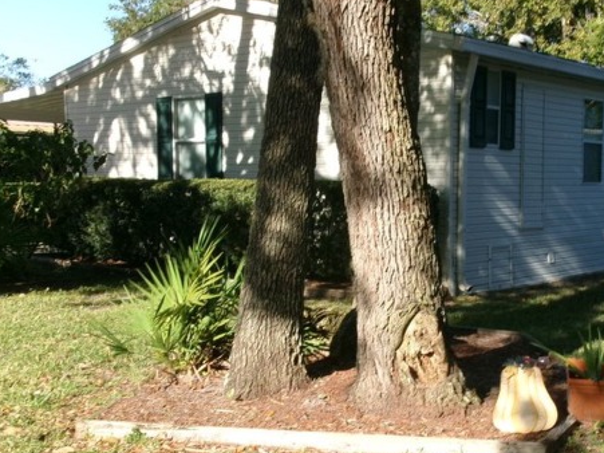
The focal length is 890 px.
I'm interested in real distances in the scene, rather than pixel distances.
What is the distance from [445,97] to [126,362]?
5.59m

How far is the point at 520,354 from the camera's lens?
6.36 meters

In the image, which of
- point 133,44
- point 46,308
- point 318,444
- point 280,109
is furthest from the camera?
point 133,44

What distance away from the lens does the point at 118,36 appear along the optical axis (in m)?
55.4

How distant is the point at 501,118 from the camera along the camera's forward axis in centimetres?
1160

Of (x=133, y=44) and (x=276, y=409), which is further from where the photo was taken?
(x=133, y=44)

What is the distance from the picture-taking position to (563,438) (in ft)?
15.5

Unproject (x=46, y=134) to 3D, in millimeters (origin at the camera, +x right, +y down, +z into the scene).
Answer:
(-3754, -1338, 13731)

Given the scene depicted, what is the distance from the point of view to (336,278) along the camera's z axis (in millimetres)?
11748

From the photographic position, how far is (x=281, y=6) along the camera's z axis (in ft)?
19.2

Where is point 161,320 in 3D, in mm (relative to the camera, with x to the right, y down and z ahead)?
(-947, 644, 6136)

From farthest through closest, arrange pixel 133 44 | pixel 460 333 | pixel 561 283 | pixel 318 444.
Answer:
pixel 133 44
pixel 561 283
pixel 460 333
pixel 318 444

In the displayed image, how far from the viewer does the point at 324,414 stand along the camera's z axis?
511 centimetres

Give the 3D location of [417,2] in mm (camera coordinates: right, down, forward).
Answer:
(675, -1304, 5250)

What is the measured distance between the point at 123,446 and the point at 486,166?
750 centimetres

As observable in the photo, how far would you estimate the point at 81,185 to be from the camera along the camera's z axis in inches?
553

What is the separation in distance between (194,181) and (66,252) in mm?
3365

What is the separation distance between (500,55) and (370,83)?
6343 mm

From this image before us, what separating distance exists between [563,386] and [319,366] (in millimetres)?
1650

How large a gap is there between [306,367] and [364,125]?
181cm

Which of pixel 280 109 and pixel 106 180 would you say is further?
pixel 106 180

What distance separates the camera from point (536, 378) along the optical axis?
182 inches
